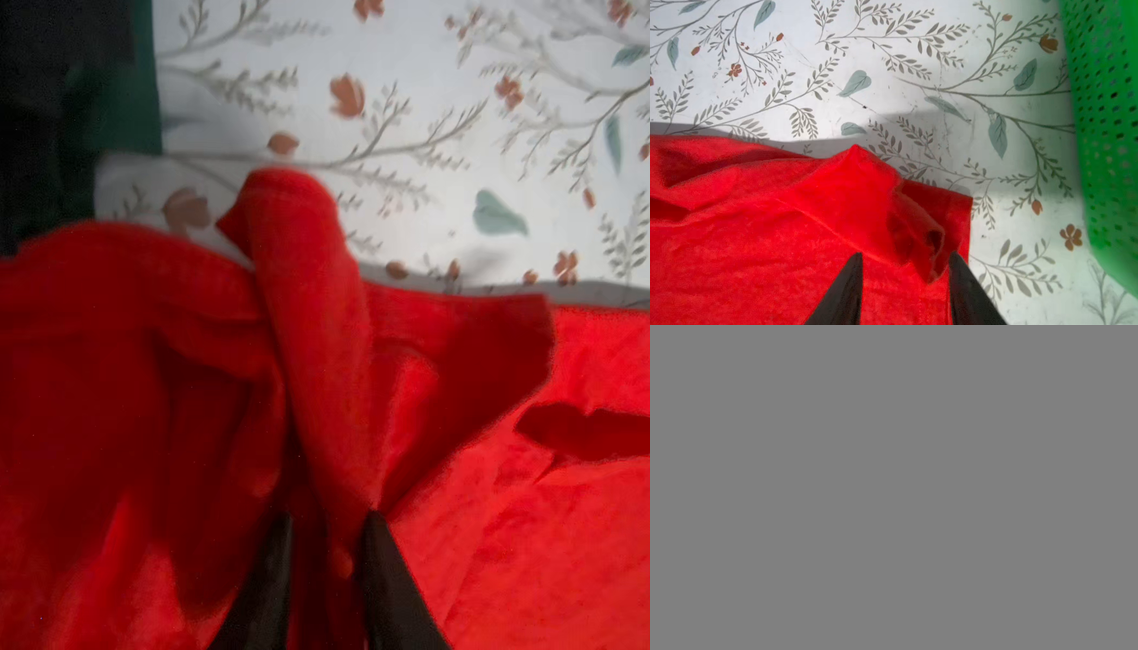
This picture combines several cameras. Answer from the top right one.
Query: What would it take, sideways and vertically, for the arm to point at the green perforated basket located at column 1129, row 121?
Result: Move the gripper 11.7 centimeters right and 4.6 centimeters up.
